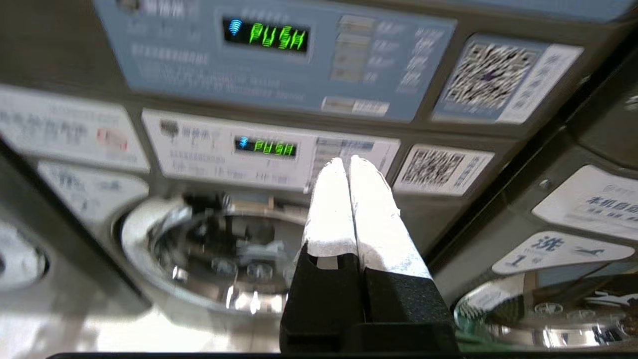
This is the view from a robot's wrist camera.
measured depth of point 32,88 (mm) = 326
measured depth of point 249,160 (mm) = 385
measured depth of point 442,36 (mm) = 261
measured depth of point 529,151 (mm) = 431
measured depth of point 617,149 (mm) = 348
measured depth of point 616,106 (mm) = 328
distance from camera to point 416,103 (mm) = 314
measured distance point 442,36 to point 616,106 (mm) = 219
